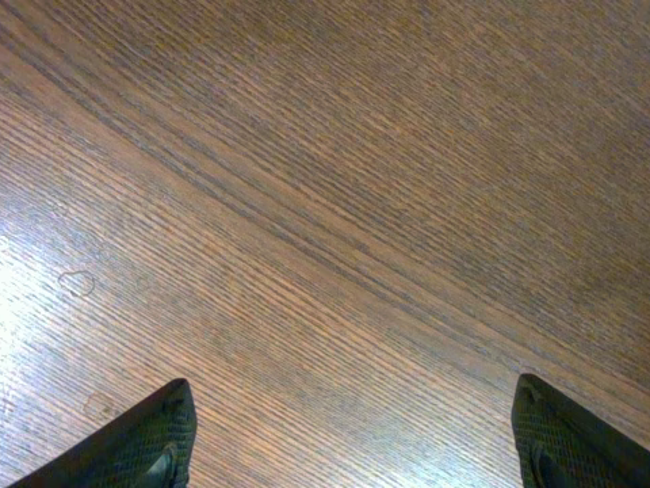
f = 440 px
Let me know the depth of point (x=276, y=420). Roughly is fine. About 18 cm
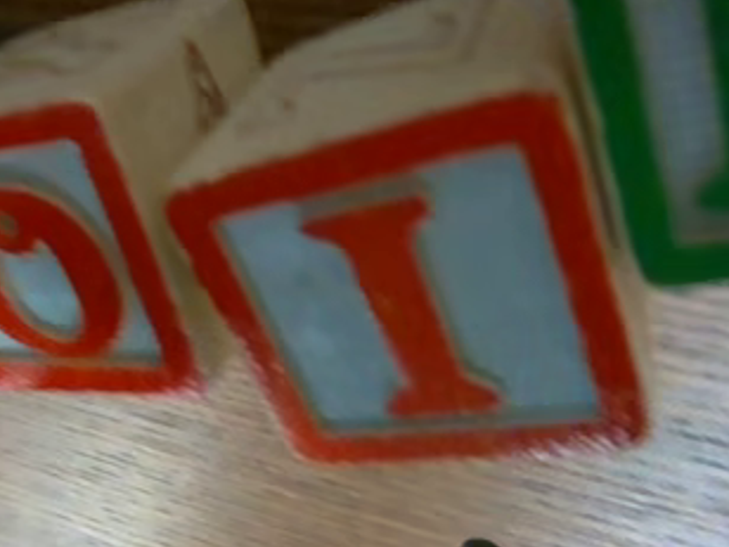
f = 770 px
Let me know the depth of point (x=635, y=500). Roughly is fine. About 10 cm
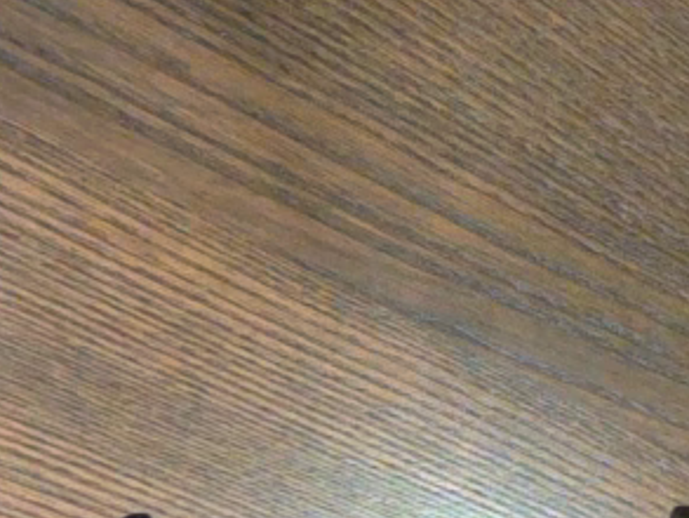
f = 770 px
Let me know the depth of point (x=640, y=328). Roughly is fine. About 17 cm
